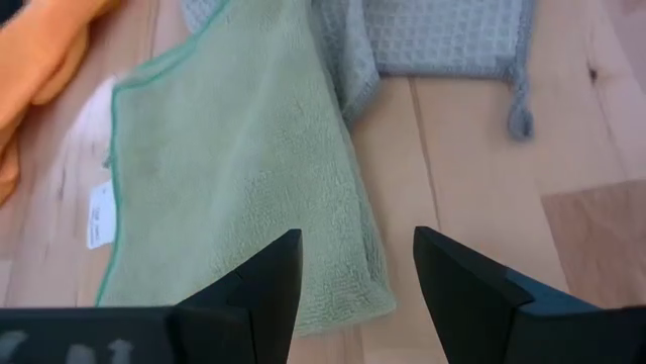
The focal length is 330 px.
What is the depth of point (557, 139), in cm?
14.1
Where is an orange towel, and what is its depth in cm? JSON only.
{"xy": [43, 35], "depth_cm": 30.2}
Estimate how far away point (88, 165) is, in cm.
27.4
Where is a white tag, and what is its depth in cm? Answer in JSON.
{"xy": [102, 216], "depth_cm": 24.9}
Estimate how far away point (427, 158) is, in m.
0.162
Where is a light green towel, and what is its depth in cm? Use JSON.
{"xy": [236, 170], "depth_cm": 18.2}
